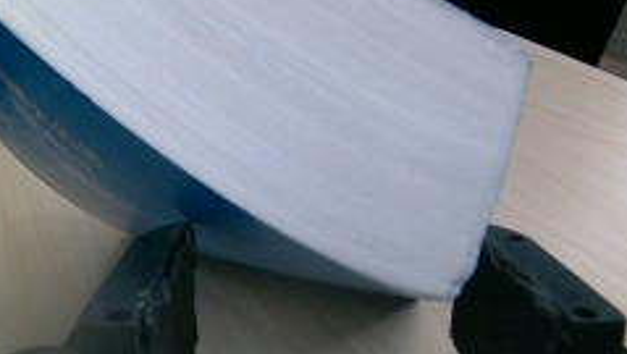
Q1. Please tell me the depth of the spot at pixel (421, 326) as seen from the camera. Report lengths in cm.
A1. 27.5 cm from the camera.

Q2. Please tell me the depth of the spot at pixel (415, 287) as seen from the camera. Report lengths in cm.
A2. Somewhere near 10.4 cm.

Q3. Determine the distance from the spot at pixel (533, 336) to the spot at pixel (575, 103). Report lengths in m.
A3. They're about 0.454 m apart.

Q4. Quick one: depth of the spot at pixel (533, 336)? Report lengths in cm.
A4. Its depth is about 7.8 cm.

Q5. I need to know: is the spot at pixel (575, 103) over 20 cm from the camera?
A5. Yes

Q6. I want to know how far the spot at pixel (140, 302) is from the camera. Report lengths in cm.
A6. Close to 7.4 cm.

